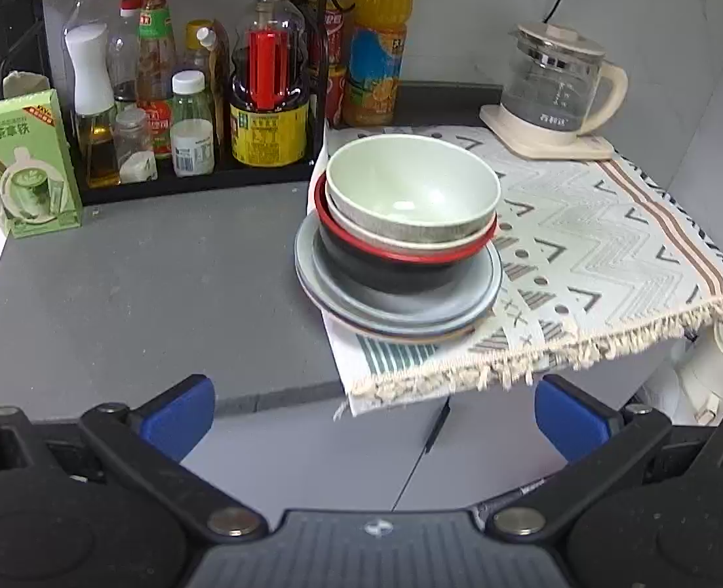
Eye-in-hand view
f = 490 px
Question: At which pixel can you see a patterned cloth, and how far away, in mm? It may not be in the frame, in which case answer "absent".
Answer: (592, 245), 581 mm

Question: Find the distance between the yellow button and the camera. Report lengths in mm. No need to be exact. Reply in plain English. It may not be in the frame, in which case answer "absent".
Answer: absent

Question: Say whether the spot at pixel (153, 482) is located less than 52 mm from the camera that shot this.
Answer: Nope

